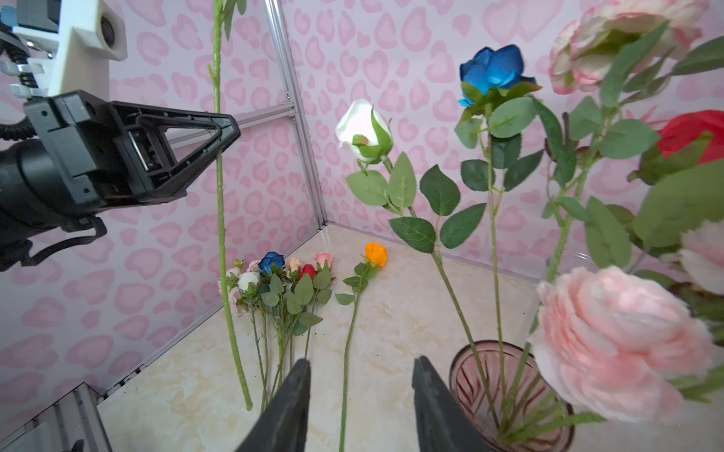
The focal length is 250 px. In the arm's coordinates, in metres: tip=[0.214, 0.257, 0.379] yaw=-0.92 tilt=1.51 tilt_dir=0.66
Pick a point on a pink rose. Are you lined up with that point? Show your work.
Pink rose: at (619, 336)
Going straight down, the gripper lands: below the image
Error right in the image ≈ 0.121 m
Error up in the image ≈ 0.021 m
Image right, in the arm's axes = (cos(yaw), sin(yaw)) = (cos(-0.92), sin(-0.92)) = (0.606, -0.796)
Image up, in the arm's axes = (-sin(yaw), cos(yaw)) = (0.796, 0.606)
Move = error right · image right + error up · image up = 0.121 · (0.606, -0.796) + 0.021 · (0.796, 0.606) = (0.090, -0.084) m
Goal = tip + move = (0.214, 0.257) + (0.090, -0.084) = (0.304, 0.173) m
Length of the move = √(0.090² + (-0.084)²) = 0.123 m
Lined up (within 0.02 m)? 0.123 ≥ 0.02, so no
